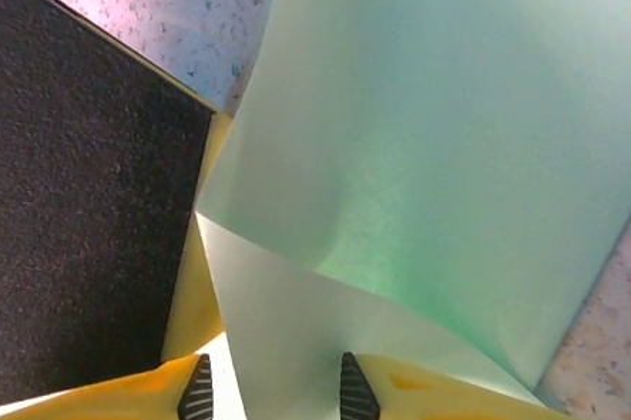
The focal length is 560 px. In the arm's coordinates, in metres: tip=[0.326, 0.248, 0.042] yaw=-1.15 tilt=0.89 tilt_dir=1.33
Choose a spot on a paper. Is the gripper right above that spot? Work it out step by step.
Paper: at (479, 69)
Spot straight below the gripper: (323, 364)
Offset right in the image ≈ 0.021 m
Offset up in the image ≈ 0.054 m
Image right, in the arm's axes = (cos(yaw), sin(yaw)) = (cos(-1.15), sin(-1.15)) = (0.408, -0.913)
Image up, in the arm's axes = (-sin(yaw), cos(yaw)) = (0.913, 0.408)
Move = offset right · image right + offset up · image up = 0.021 · (0.408, -0.913) + 0.054 · (0.913, 0.408) = (0.058, 0.003) m
Target = tip + move = (0.326, 0.248) + (0.058, 0.003) = (0.384, 0.251) m
Distance to move = √(0.058² + 0.003²) = 0.058 m
Lined up (within 0.02 m)? 0.058 ≥ 0.02, so no
